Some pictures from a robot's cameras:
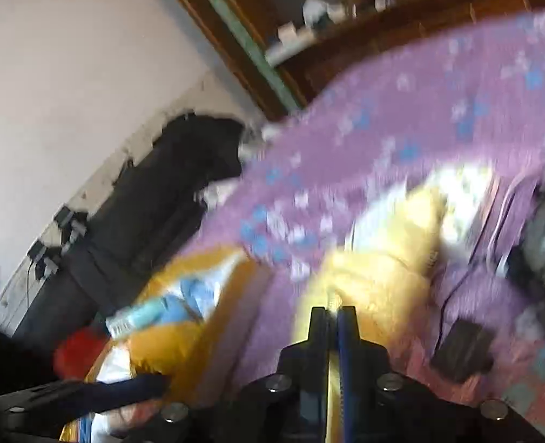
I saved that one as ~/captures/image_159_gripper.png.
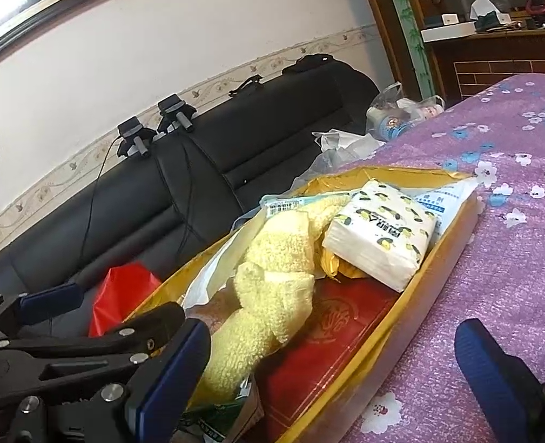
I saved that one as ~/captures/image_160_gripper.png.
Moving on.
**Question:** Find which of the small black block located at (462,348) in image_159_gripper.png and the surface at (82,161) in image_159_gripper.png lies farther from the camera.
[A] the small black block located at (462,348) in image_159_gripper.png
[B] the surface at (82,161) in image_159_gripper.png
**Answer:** [B] the surface at (82,161) in image_159_gripper.png

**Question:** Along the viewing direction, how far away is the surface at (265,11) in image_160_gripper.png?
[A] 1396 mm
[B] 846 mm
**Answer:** [A] 1396 mm

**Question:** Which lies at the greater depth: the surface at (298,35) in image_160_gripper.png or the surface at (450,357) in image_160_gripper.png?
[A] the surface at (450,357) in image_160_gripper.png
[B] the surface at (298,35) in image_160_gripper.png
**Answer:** [B] the surface at (298,35) in image_160_gripper.png

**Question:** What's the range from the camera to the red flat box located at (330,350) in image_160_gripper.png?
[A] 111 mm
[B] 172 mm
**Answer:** [B] 172 mm

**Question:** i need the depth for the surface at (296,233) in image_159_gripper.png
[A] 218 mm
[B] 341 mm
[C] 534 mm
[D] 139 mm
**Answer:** [B] 341 mm

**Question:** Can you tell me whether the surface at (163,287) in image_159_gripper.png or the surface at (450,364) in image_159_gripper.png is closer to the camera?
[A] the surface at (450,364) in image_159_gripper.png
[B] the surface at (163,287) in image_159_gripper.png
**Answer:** [A] the surface at (450,364) in image_159_gripper.png

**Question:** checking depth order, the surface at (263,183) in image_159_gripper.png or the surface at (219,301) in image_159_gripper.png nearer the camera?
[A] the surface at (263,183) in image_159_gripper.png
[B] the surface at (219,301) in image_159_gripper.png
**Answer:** [B] the surface at (219,301) in image_159_gripper.png

